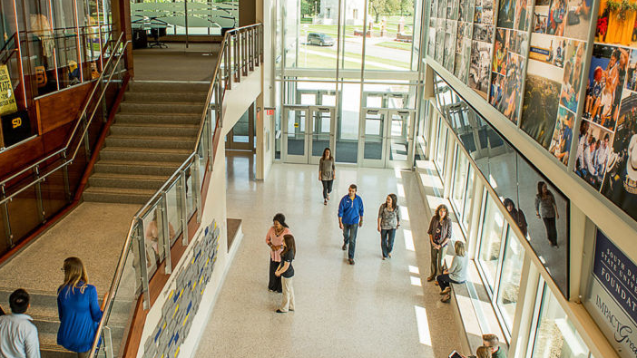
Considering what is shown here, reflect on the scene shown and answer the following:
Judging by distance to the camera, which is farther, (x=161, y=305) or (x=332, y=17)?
(x=332, y=17)

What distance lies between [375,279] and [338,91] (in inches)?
336

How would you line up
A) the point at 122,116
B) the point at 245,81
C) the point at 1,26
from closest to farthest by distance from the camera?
the point at 1,26 < the point at 122,116 < the point at 245,81

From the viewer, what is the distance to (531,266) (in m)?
6.63

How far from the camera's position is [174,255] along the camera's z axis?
636cm

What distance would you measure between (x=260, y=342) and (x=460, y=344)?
2856mm

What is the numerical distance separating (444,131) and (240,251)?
6.94 metres

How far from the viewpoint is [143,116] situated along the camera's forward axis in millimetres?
9714

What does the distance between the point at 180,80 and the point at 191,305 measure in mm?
5411

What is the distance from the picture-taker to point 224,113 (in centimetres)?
994

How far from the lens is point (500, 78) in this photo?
678 centimetres

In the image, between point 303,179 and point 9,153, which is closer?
point 9,153

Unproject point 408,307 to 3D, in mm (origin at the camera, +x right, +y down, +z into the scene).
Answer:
(1450, 2095, 9184)

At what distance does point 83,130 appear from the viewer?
8650 millimetres

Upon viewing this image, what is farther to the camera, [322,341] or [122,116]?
[122,116]

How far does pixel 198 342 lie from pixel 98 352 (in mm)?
3706

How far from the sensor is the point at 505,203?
6713 millimetres

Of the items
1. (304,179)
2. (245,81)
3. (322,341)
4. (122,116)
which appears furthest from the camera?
(304,179)

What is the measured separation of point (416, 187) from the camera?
15.9m

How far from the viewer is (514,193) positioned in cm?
622

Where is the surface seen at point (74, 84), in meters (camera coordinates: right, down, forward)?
(-3.87, -1.50, 8.63)

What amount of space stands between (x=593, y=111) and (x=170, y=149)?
21.9 feet

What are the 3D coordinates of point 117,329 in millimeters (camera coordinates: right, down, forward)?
(-1729, 1296, 4635)
